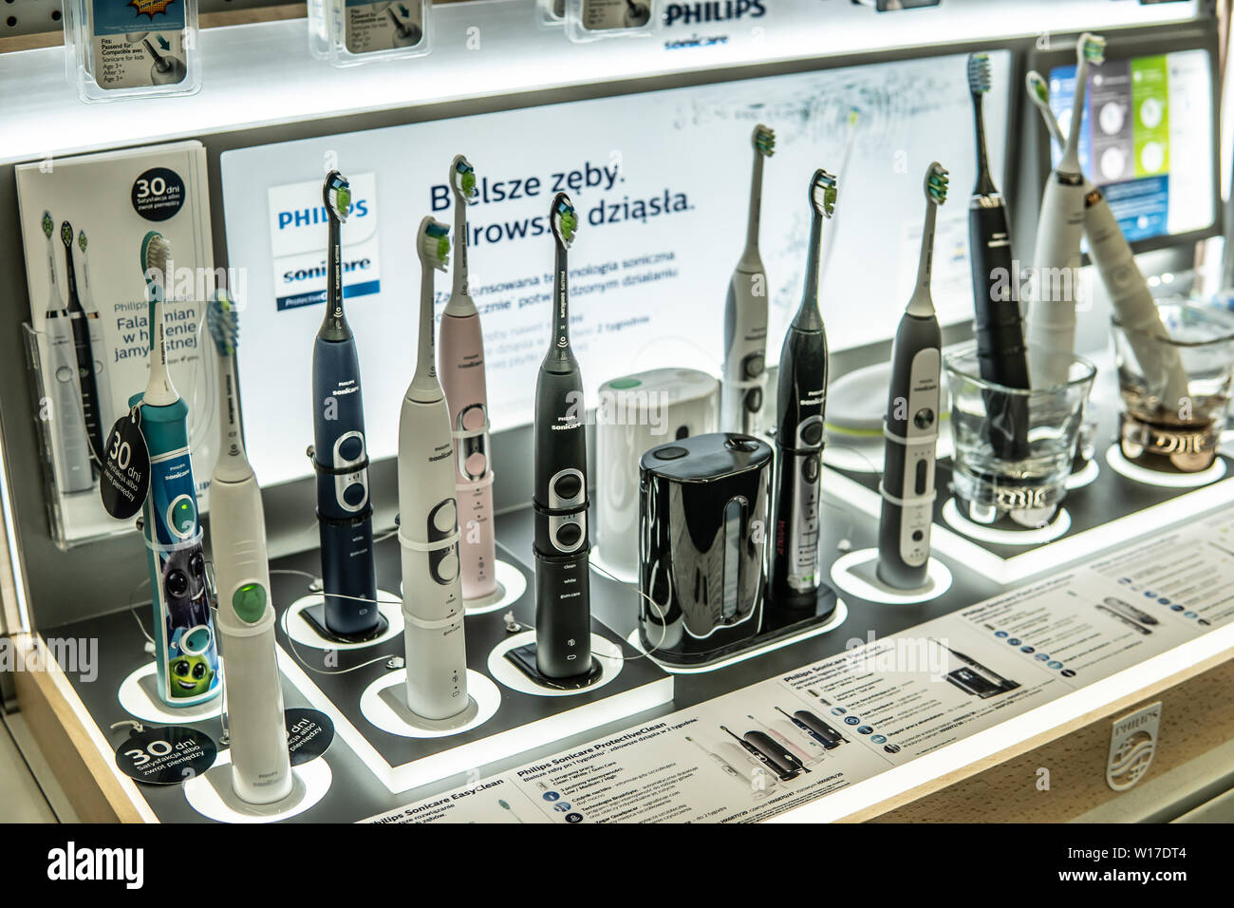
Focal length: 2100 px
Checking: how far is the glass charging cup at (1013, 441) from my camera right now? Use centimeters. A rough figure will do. 123 cm.
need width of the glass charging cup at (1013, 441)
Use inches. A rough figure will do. 3 in.
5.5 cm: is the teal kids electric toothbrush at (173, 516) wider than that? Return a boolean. False
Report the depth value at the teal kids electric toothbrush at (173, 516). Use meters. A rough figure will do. 1.03 m.
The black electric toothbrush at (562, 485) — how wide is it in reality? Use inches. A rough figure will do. 1 in.
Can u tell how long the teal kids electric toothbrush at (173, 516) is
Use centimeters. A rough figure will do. 23 cm.
